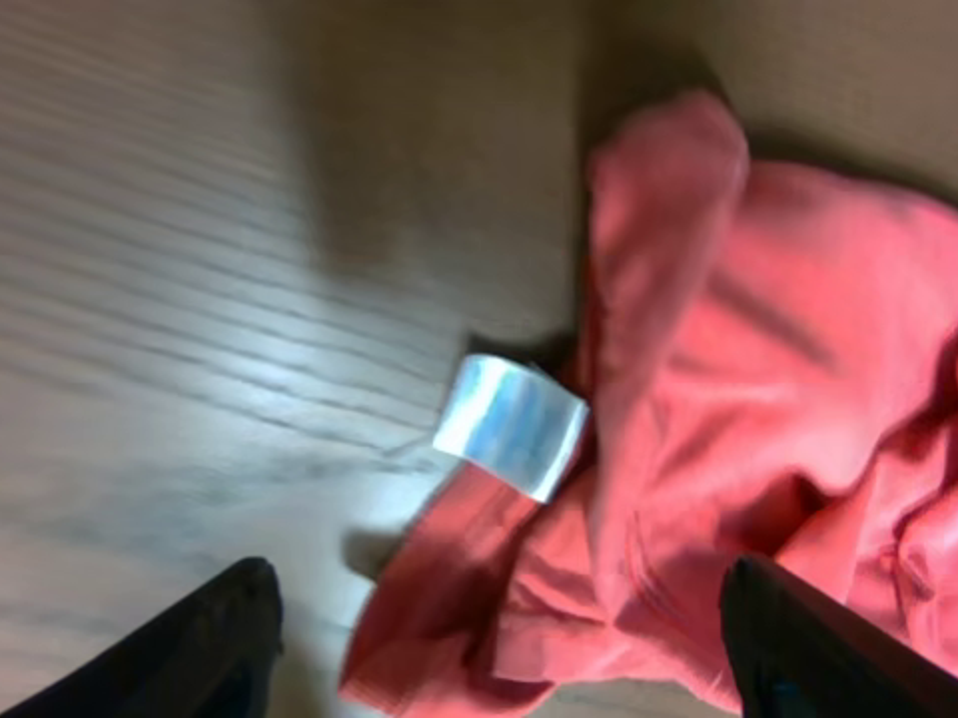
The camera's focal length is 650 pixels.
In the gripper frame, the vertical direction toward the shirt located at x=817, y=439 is down.
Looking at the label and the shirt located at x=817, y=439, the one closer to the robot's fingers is the label.
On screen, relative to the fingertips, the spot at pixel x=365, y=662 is lower.
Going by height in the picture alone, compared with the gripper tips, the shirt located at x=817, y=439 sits higher.
